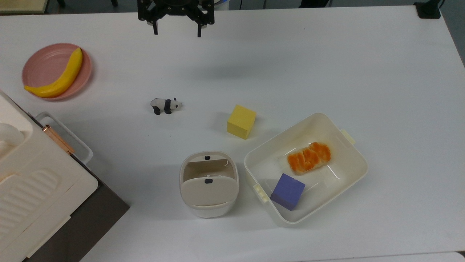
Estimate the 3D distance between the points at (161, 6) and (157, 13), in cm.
2.0
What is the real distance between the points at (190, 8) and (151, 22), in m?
0.091
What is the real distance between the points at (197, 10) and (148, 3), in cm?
9.7
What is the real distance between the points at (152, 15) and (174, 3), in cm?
9.5
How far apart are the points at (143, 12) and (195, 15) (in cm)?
10.1
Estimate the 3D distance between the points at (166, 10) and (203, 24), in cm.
8.4
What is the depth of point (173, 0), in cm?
56.7
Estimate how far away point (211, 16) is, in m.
0.643
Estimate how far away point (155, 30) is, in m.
0.679
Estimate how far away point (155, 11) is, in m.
0.635
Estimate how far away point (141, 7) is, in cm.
61.5
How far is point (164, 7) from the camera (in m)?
0.613
